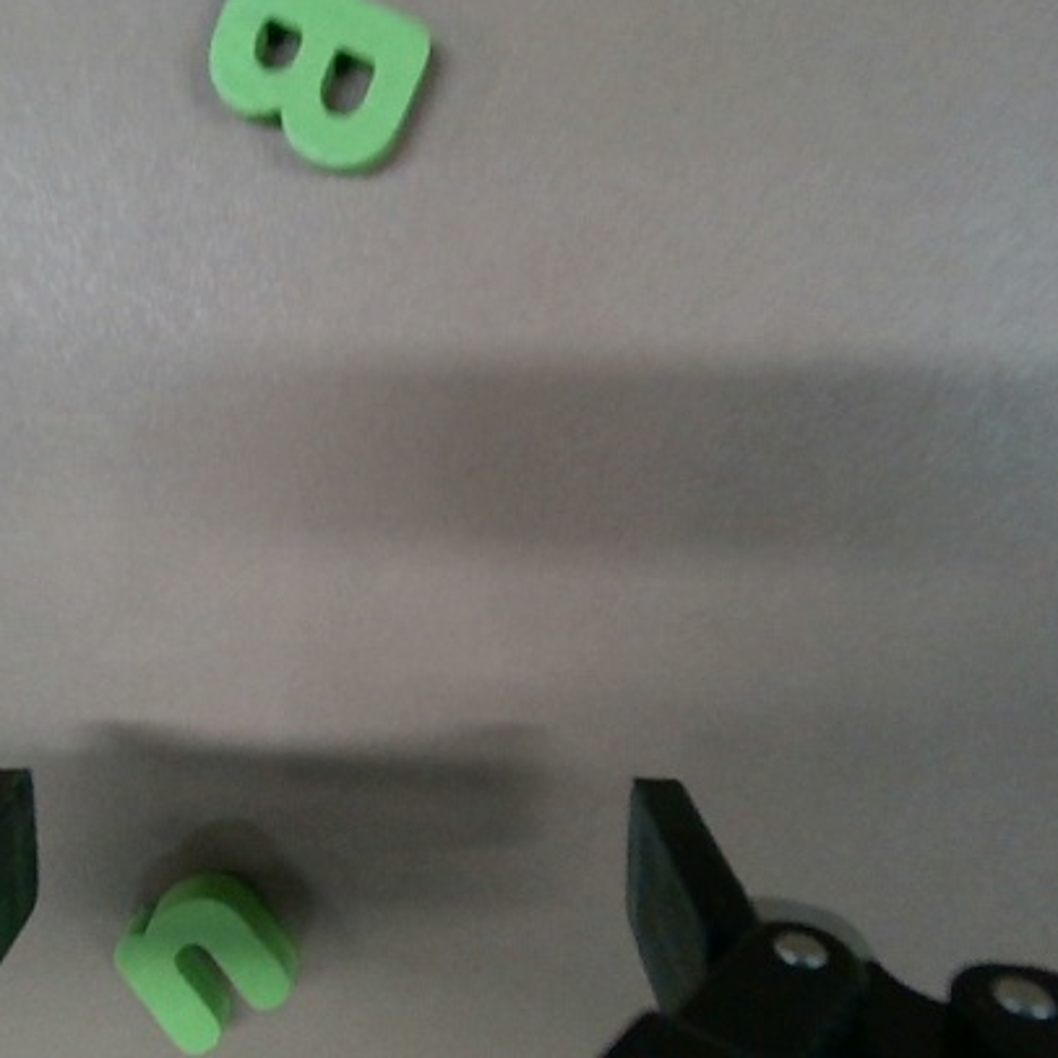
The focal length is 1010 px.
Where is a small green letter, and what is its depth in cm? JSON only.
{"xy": [274, 1], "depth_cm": 15.0}
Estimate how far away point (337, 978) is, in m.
0.171
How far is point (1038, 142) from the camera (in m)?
0.156
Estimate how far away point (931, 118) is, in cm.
15.6
